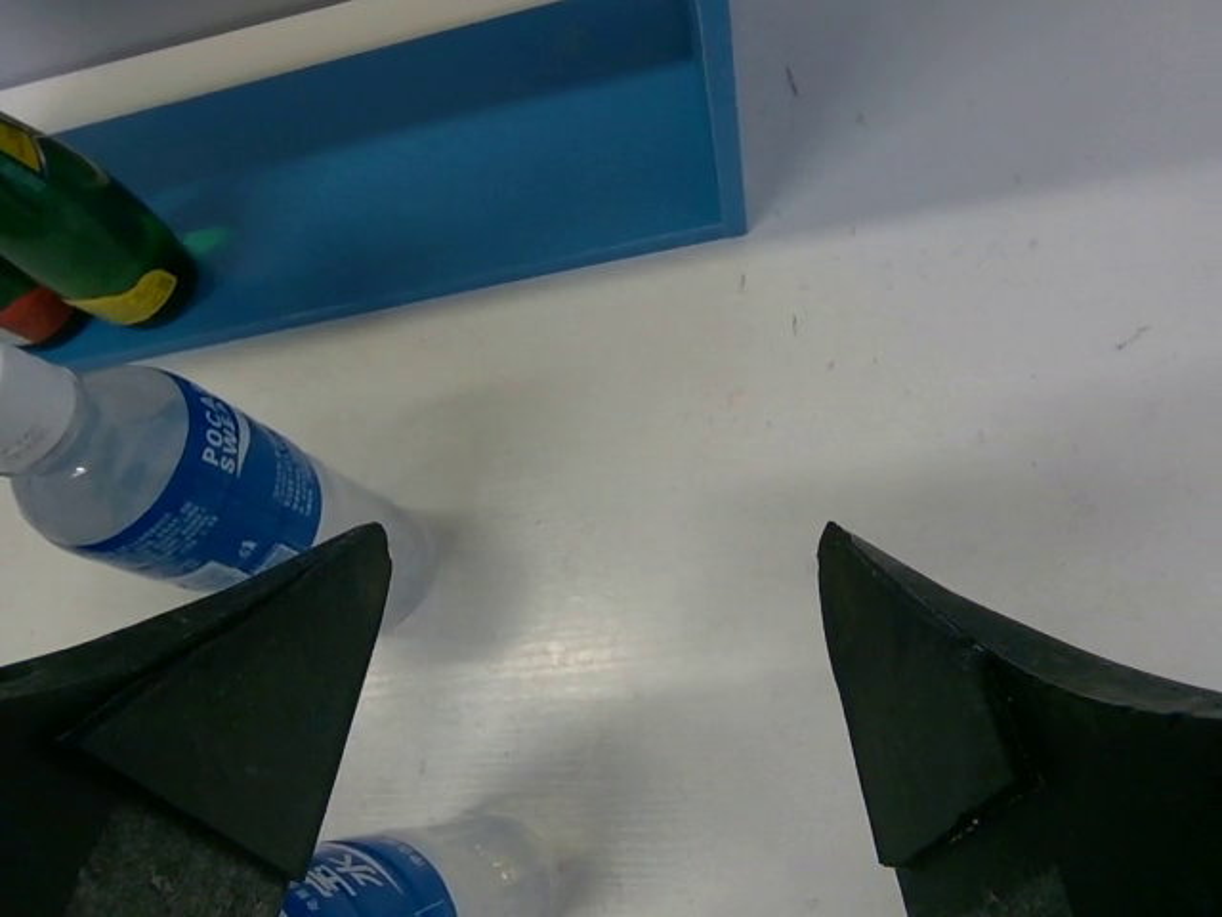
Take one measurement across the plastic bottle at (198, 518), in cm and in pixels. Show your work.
True span: about 5.9 cm
Endpoints: (179, 583), (232, 407)
Apparent span = sqrt((232 - 179)^2 + (583 - 407)^2) = 184 px
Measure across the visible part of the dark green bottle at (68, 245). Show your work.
True span: about 6.5 cm
Endpoints: (42, 284), (113, 180)
Apparent span = sqrt((113 - 42)^2 + (284 - 180)^2) = 126 px
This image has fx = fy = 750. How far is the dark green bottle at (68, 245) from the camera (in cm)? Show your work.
Depth = focal length * true span / apparent span = 750 * 6.5 / 126 = 38.7 cm
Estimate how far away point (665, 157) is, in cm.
41.0
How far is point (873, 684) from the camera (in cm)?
11.5
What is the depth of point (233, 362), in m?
0.433
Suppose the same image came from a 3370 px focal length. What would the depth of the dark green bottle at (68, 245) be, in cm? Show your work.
Depth = focal length * true span / apparent span = 3370 * 6.5 / 126 = 173.8 cm
